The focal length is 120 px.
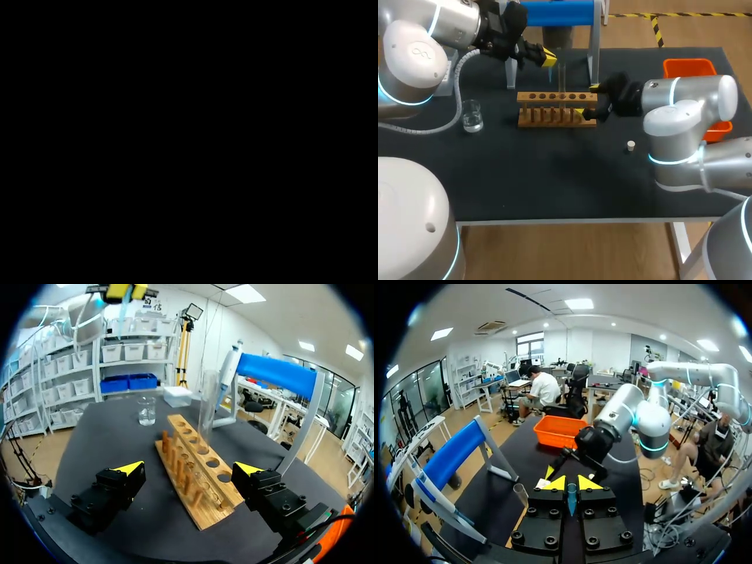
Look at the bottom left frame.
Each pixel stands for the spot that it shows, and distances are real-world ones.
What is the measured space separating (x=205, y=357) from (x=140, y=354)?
158.5 cm

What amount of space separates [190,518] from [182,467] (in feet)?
0.314

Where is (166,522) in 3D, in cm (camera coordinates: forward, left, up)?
(14.8, 3.8, -16.8)

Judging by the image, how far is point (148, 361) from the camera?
1501mm

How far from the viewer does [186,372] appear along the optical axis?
7.986 ft

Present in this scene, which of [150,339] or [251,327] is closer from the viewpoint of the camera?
[150,339]

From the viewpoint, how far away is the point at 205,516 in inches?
6.01

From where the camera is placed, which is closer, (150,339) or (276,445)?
(276,445)

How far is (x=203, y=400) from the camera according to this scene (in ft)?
0.543

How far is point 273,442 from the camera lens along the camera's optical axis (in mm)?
377

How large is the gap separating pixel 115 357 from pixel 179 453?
165.1 centimetres

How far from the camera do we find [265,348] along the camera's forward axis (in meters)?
3.212

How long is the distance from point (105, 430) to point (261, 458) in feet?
1.654

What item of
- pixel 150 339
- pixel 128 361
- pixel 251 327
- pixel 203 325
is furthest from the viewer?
pixel 251 327

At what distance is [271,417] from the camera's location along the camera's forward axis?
2.721 m

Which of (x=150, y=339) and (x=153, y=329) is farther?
(x=150, y=339)

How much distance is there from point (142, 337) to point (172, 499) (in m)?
2.155

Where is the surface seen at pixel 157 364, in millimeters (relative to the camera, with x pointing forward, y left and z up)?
(2087, 611, 1037)

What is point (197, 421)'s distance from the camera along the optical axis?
1.528 feet

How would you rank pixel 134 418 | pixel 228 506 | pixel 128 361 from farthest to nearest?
pixel 128 361
pixel 134 418
pixel 228 506

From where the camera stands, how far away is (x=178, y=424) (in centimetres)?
27.5

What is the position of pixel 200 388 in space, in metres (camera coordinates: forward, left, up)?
(2.765, -0.242, 0.724)

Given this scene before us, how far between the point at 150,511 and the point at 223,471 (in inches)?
5.65
